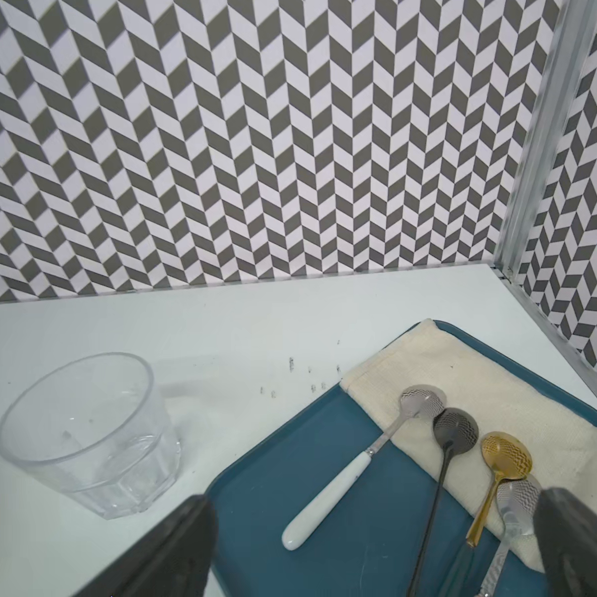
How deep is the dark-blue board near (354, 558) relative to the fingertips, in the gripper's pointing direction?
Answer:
Roughly 74 millimetres
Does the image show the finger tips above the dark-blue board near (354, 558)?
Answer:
Yes
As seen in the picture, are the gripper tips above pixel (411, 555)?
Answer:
Yes
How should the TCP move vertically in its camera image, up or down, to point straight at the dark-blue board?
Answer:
Down
